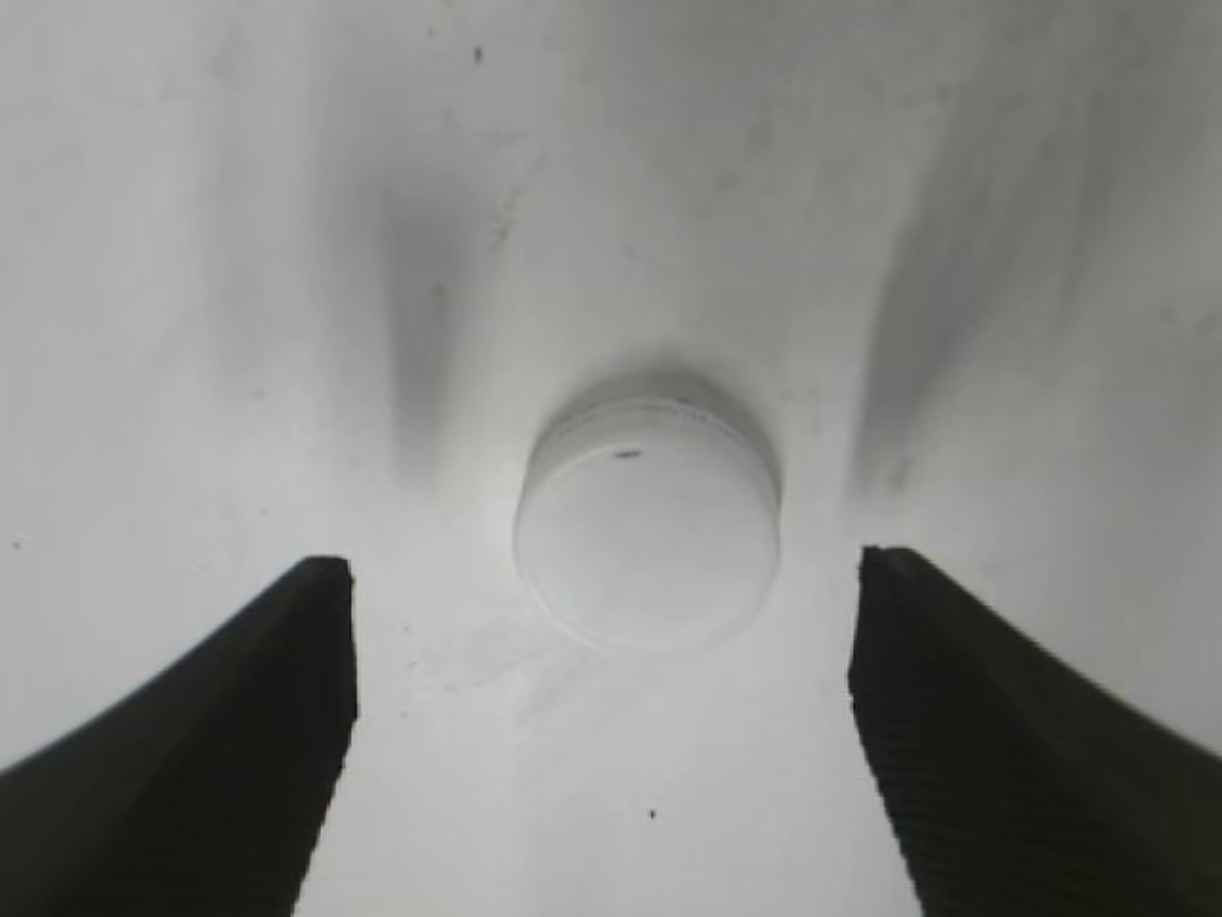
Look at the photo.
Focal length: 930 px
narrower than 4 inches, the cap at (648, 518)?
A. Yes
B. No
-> A. Yes
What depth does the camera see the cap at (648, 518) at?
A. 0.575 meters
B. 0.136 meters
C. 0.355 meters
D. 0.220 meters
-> B. 0.136 meters
